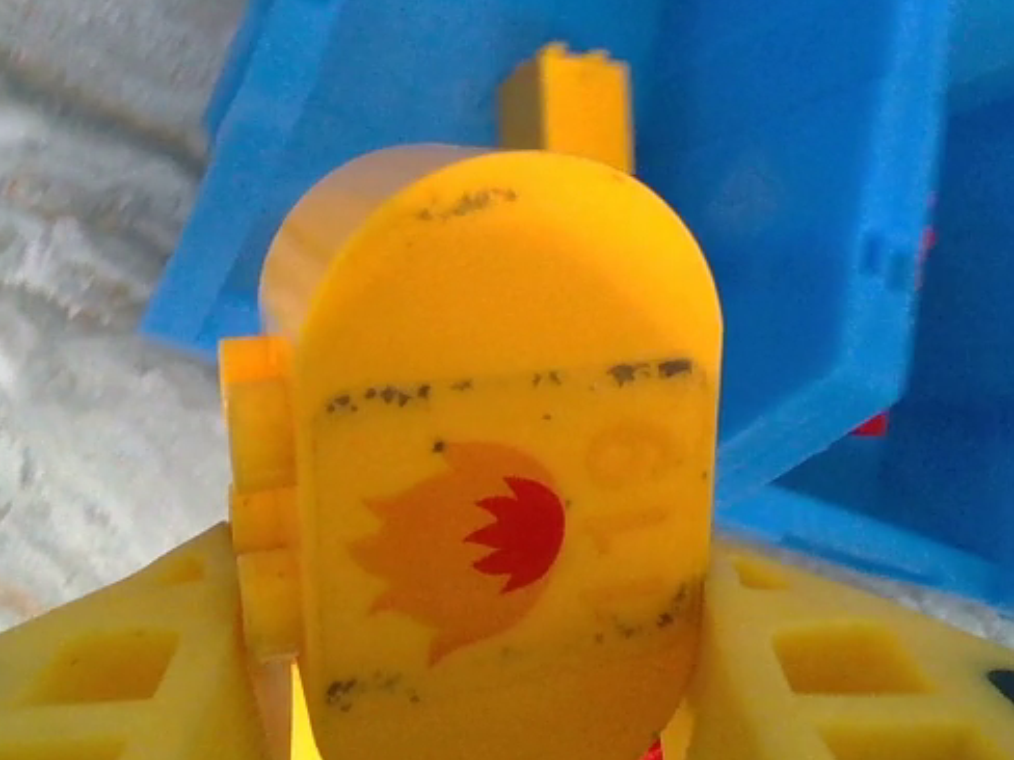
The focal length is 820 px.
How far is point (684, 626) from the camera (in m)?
0.08
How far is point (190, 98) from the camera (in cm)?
24.3
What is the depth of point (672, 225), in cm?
7.5
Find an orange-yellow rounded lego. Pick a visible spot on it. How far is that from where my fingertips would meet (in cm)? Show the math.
Where the fingertips would meet: pixel (470, 590), depth ≈ 9.3 cm
Orange-yellow rounded lego: pixel (483, 536), depth ≈ 7.4 cm
Ahead = object depth − fingertip depth = 7.4 − 9.3 = -1.9 cm
Right of the fingertips ≈ 0.1 cm
Down from the fingertips ≈ -1.2 cm
Straight-line distance = √(ahead² + right² + down²) = √((-1.9)² + 0.1² + (-1.2)²) = 2.2 cm
